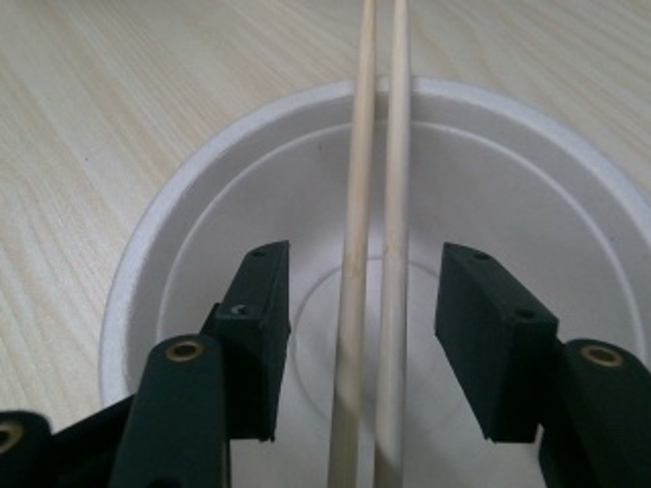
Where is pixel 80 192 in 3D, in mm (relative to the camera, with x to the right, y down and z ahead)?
(-93, -20, 167)

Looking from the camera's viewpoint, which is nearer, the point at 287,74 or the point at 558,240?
the point at 558,240

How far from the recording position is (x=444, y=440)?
12.8 centimetres

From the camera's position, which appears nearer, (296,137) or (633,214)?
(633,214)

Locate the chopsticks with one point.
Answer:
(397, 153)

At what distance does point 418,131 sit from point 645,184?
89mm

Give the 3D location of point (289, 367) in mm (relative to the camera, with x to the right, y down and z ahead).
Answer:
(-11, 39, 138)

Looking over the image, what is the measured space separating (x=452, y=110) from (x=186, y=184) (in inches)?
2.90

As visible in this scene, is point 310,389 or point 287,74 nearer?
point 310,389

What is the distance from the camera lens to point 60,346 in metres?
0.15

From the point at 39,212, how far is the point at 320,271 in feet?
0.36

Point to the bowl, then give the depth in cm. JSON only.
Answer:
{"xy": [540, 184], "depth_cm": 11.8}

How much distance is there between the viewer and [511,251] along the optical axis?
13.3 cm

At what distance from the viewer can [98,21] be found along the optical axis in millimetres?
199

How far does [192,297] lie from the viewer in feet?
0.38

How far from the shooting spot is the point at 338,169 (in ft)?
0.44

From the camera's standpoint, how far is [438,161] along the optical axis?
130mm

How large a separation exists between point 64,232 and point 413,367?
133 mm

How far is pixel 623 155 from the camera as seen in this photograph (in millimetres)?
157
